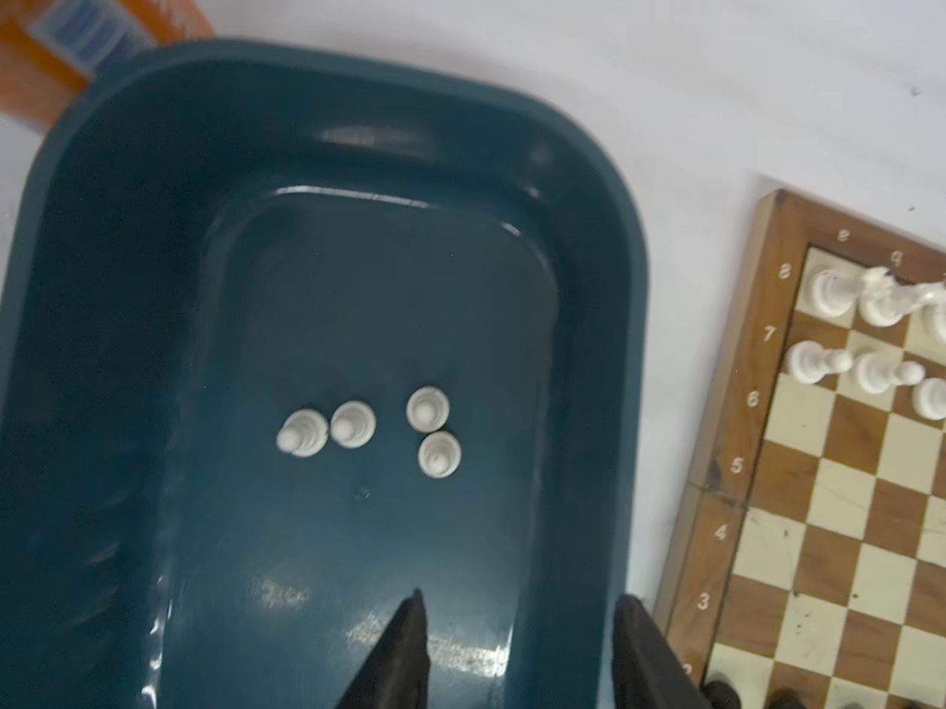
To push the white pawn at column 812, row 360 off the farther of the photo's left and right edges, which side of it do I poke, left or right?
A) right
B) left
A
If the gripper's shell got scuffed by the white pawn, which side, left or right in the camera's view, would the scuff most likely be on?
A) right
B) left
A
